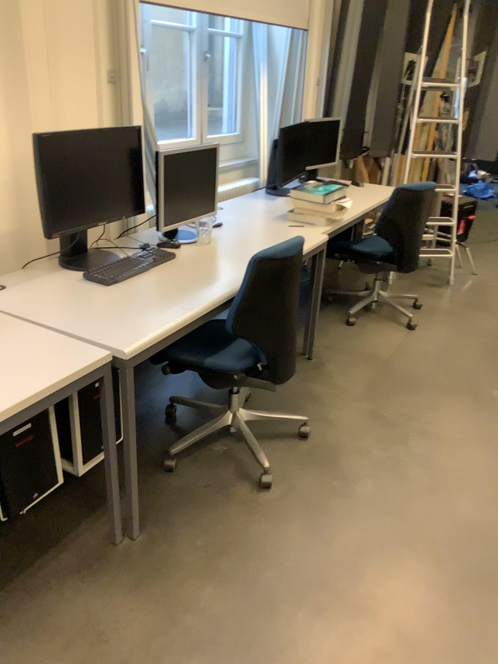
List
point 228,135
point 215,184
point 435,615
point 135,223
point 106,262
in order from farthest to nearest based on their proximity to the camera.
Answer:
point 228,135 > point 215,184 > point 135,223 > point 106,262 > point 435,615

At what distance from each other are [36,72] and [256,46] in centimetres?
272

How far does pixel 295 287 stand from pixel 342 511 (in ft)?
2.79

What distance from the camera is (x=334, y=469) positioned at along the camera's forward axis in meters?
2.27

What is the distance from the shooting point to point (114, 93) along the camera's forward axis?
247 cm

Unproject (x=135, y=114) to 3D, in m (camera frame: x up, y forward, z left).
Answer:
(0.97, 2.53, 0.52)

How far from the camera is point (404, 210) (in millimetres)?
3377

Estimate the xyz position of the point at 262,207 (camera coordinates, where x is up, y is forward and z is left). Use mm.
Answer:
(711, 3330, -85)

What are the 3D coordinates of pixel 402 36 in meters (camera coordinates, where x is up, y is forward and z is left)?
(2.17, 4.14, -1.16)

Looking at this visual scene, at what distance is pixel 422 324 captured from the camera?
369 centimetres

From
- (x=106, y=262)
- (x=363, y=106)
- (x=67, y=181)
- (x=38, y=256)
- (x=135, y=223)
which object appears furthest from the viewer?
(x=363, y=106)

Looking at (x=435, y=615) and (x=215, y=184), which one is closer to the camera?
(x=435, y=615)

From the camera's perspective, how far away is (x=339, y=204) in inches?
133

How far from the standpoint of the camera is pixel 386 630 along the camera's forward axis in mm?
1618

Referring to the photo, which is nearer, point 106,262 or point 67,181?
point 67,181

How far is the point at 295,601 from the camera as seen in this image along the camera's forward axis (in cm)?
169

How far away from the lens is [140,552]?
183cm

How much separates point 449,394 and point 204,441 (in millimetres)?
1320

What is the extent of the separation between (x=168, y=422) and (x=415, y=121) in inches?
120

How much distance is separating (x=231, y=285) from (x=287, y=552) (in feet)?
3.16

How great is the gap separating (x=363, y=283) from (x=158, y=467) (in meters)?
2.53

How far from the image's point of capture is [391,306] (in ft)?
12.8

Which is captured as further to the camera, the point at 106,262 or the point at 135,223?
the point at 135,223
